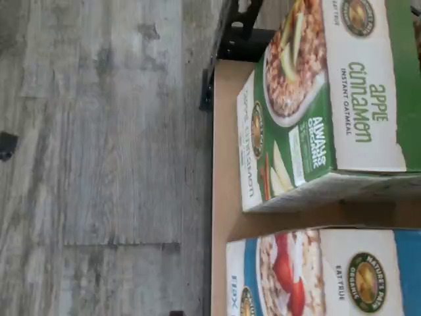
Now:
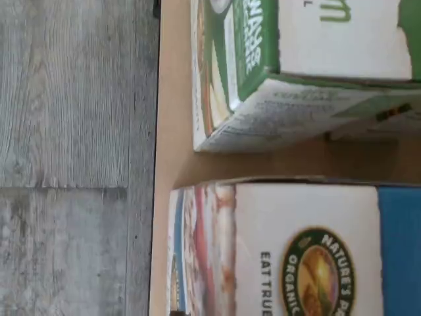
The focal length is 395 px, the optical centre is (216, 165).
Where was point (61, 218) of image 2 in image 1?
[128, 269]
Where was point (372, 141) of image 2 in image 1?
[376, 203]
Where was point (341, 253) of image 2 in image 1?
[377, 266]
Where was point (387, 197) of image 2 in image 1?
[399, 235]
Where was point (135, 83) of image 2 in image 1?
[185, 159]
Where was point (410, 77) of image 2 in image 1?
[405, 170]
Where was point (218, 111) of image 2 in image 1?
[281, 186]
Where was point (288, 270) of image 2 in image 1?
[351, 275]
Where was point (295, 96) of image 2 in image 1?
[341, 180]
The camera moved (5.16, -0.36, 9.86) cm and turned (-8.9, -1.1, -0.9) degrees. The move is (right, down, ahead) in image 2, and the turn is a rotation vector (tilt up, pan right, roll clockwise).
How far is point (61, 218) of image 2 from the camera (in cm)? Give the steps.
In image 1: (128, 269)
Lens distortion: small
Corrected for the turn = (128, 269) rotated by (8.9, 1.1, 0.9) degrees = (137, 204)
Disparity in x = 137 - 61 = 76 px
Pixels from centre = 137 - 216 = -79 px
Depth = (focal length · move right - pixels from centre · move ahead) / disparity = (395 · 5.16 - (-79) · 9.86) / 76 = (2038.2 - (-778.94)) / 76 = 2817.14 / 76 = 37.1 cm
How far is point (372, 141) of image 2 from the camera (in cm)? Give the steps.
In image 1: (376, 203)
Lens distortion: small
Corrected for the turn = (376, 203) rotated by (8.9, 1.1, 0.9) degrees = (384, 144)
Disparity in x = 384 - 372 = 12 px
Pixels from centre = 384 - 216 = 168 px
Depth = (focal length · move right - pixels from centre · move ahead) / disparity = (395 · 5.16 - 168 · 9.86) / 12 = (2038.2 - 1656.48) / 12 = 381.72 / 12 = 31.8 cm
